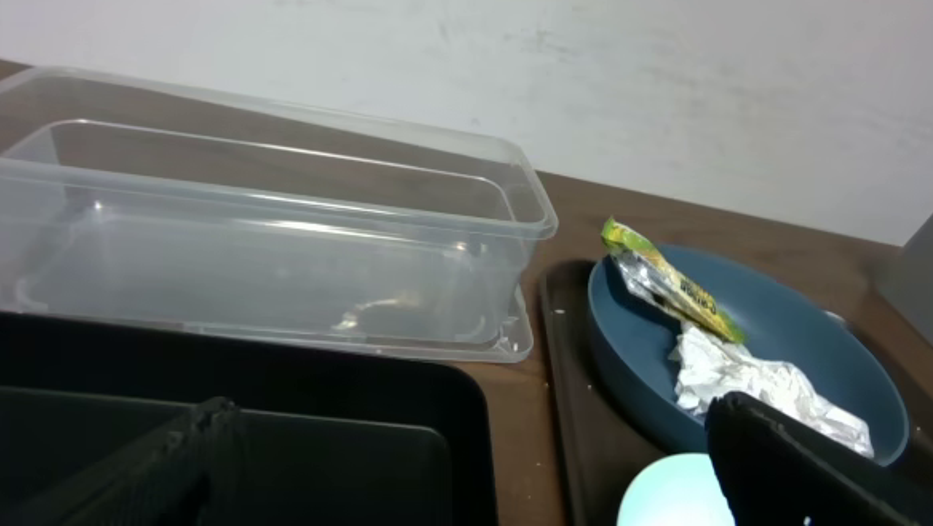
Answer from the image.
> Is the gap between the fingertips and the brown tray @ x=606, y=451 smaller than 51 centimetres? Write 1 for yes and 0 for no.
1
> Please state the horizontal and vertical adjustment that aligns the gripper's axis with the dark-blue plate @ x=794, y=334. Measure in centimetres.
The gripper should go 23.8 centimetres right and 15.9 centimetres down.
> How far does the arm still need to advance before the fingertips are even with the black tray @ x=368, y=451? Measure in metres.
Approx. 0.118 metres.
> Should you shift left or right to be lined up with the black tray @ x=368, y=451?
Left!
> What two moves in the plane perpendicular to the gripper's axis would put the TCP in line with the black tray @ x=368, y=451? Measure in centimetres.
To line the gripper up with the black tray @ x=368, y=451 in its own frame, it should move 5.3 centimetres left and 14.1 centimetres down.
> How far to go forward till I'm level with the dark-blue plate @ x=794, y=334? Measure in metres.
Approx. 0.241 metres.
